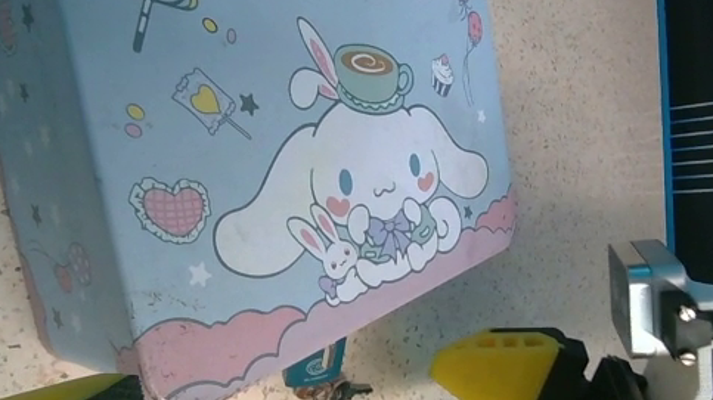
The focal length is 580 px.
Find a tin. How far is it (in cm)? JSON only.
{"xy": [239, 121], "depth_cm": 15.1}
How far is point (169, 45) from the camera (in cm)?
13.7
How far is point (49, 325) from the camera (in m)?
0.169
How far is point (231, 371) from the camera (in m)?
0.145
